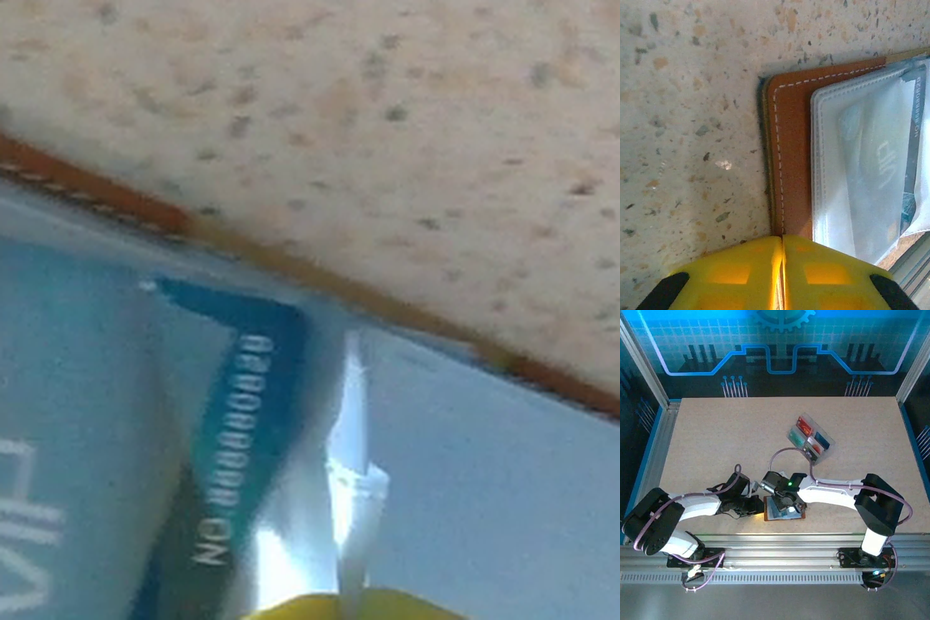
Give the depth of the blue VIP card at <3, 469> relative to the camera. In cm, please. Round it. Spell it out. Twelve centimetres
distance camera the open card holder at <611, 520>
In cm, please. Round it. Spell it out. Thirteen centimetres
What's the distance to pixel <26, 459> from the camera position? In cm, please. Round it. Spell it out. Twelve centimetres
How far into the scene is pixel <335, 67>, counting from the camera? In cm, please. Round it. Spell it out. Twelve centimetres
